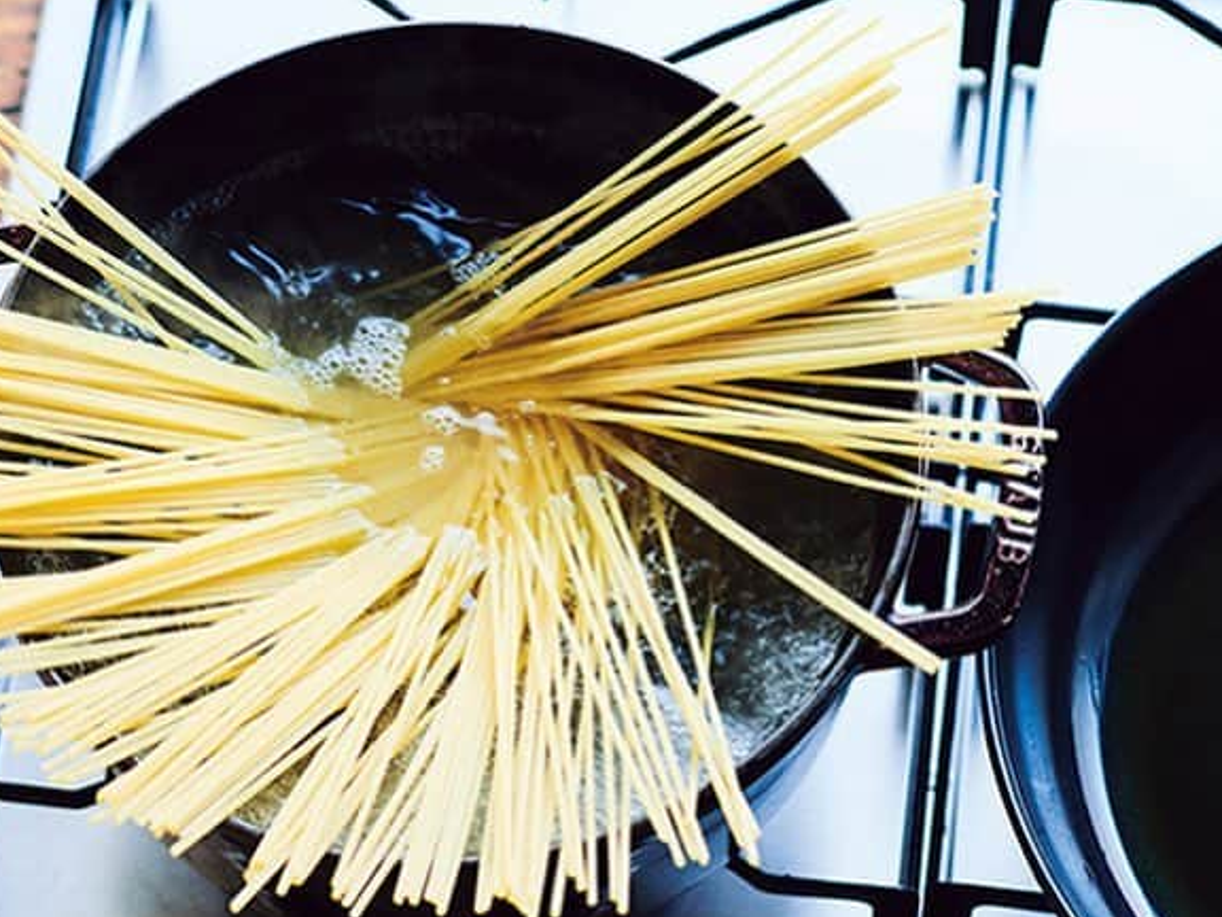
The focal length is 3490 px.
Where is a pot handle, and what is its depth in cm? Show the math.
Location: (1000, 533)
Edge pixels: (955, 656), (1021, 370)
Size in pixels = √((1021 − 955)² + (656 − 370)²) = 294 px
Actual size ≈ 7.8 cm
Depth = focal length × actual size ÷ size in pixels = 3490 × 7.8 ÷ 294 = 92.6 cm
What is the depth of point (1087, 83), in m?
1.157
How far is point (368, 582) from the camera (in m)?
0.936
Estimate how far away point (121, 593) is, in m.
0.912
